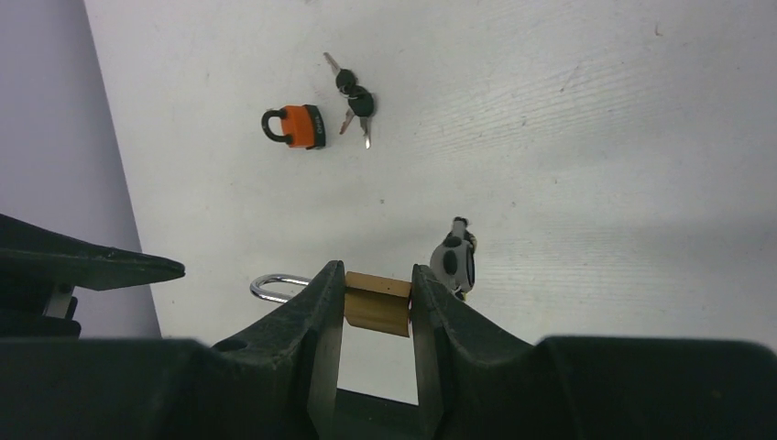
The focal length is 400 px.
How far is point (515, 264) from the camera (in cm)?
34.2
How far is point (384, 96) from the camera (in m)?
0.383
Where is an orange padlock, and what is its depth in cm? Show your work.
Location: (300, 116)
Opposite edges: (292, 105), (294, 146)
Size in the image = √((294 - 292)² + (146 - 105)²) = 41 px
True size ≈ 4.2 cm
Depth = focal length · true size / size in the image = 400 · 4.2 / 41 = 41.0 cm
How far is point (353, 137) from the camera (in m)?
0.411
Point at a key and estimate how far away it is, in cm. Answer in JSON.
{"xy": [344, 75], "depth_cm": 39.8}
